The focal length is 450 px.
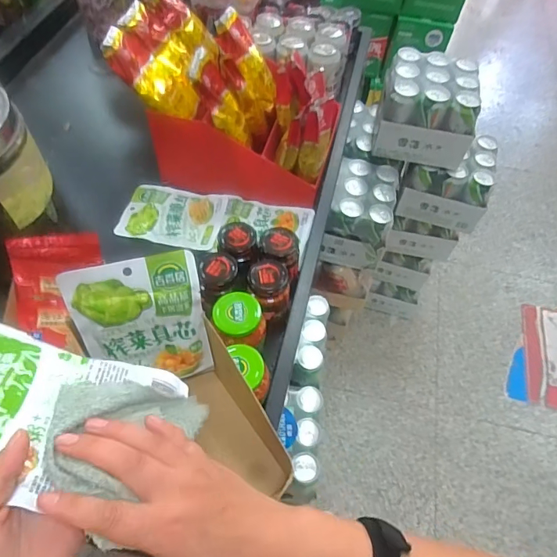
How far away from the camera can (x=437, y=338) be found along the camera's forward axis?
60.16 inches

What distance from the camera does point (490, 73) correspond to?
2.151 metres

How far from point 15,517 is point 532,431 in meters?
1.468

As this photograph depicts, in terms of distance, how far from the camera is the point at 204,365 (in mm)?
537

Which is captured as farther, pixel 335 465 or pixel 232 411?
pixel 335 465

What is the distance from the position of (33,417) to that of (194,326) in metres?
0.201

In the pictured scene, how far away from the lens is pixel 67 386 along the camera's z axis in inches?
13.15

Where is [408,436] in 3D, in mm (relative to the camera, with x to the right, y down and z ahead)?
(389, 471, 1357)

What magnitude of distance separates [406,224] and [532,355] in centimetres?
69.3

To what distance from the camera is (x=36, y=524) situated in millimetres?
297

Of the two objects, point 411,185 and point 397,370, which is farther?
point 397,370

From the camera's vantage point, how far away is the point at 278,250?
671mm

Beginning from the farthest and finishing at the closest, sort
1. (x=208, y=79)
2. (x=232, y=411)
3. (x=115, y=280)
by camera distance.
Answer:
(x=208, y=79) → (x=232, y=411) → (x=115, y=280)

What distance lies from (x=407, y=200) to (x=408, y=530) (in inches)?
33.58

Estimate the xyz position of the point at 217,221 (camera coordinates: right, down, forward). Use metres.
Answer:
(-0.109, -0.103, 0.814)

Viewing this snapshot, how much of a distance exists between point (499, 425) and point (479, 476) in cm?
17.8

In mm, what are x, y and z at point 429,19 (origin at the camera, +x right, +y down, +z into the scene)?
(503, -862, 1508)

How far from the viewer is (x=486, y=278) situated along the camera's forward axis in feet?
5.442

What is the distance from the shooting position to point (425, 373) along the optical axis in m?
1.462

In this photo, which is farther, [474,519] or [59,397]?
[474,519]

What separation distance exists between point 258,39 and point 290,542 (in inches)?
33.06

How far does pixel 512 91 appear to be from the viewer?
81.41 inches

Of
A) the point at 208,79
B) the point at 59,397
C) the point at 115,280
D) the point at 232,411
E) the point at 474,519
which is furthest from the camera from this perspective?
the point at 474,519
